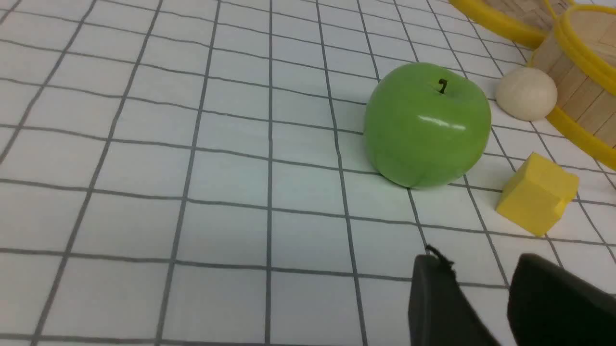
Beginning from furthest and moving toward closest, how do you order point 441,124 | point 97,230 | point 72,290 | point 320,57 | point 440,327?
1. point 320,57
2. point 441,124
3. point 97,230
4. point 72,290
5. point 440,327

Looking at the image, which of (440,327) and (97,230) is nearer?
(440,327)

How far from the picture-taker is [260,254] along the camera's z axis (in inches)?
9.03

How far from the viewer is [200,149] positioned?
0.269 meters

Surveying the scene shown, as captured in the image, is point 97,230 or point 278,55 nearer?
point 97,230

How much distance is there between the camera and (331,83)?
1.161ft

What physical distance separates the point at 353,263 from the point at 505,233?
115 millimetres

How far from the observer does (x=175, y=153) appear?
262 mm

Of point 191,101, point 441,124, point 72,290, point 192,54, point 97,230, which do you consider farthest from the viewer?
point 192,54

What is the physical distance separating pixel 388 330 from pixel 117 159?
17.5 centimetres

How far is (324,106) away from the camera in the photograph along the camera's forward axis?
331 mm

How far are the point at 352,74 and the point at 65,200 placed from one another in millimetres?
240

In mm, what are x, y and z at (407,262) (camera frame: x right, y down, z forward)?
(56, 49, 251)

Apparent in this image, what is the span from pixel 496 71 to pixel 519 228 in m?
0.213

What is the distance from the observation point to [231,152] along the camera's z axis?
274mm

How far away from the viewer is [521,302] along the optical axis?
0.107 m

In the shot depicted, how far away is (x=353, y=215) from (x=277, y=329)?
0.088 metres

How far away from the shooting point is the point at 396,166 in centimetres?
27.4

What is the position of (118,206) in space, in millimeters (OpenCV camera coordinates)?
(-100, 15, 228)

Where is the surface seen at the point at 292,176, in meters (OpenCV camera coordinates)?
(-0.011, -0.001, 0.274)

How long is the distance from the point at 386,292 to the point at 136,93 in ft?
0.663

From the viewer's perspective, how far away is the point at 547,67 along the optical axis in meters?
0.411

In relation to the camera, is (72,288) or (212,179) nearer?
(72,288)
